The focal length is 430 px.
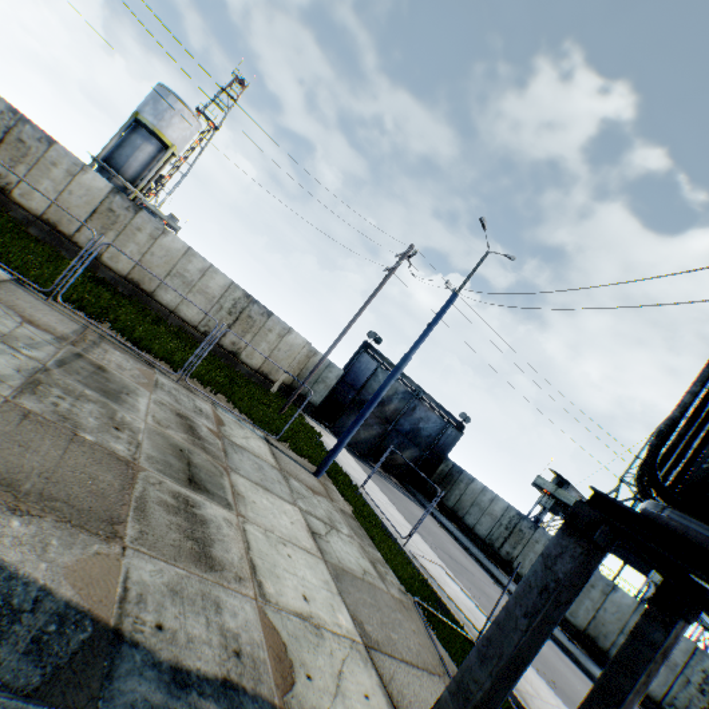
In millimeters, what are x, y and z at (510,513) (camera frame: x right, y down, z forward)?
(9850, 10071, 26861)

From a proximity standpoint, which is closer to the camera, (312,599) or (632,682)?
(632,682)

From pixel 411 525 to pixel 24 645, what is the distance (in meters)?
17.9

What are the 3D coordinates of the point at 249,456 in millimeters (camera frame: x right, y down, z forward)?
(-2720, 2671, 11099)

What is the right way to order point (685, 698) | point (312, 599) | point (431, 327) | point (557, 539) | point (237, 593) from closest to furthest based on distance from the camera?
point (557, 539) → point (237, 593) → point (312, 599) → point (431, 327) → point (685, 698)

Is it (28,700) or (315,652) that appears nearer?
(28,700)

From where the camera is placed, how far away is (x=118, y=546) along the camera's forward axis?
482 cm

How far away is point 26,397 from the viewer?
6.27 m

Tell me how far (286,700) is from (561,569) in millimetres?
3167

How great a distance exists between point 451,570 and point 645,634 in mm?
13140

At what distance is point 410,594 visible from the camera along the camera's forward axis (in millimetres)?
10747

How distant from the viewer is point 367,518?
45.4 ft

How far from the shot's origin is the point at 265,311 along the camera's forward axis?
2169 cm

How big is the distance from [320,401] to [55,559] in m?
23.4

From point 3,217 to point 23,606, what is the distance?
16779 mm

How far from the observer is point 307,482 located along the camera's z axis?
502 inches

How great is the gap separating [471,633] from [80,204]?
2078cm

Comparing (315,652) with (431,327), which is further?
(431,327)

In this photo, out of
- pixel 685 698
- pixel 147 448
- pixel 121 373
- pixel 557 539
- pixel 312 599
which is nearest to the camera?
pixel 557 539

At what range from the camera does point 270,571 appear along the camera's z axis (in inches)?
261

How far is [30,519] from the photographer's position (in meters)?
4.30

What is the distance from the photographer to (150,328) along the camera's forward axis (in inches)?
604

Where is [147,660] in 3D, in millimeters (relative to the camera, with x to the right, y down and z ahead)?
(-1830, 2713, 3790)
